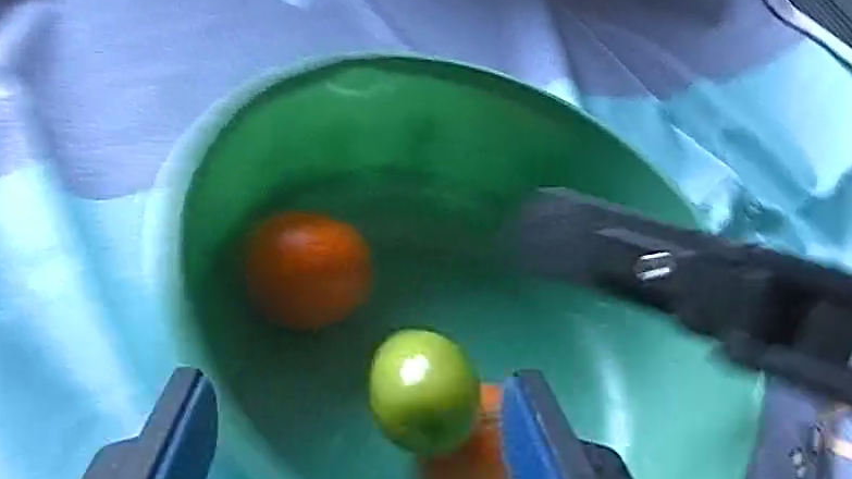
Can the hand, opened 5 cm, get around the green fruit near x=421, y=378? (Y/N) Y.
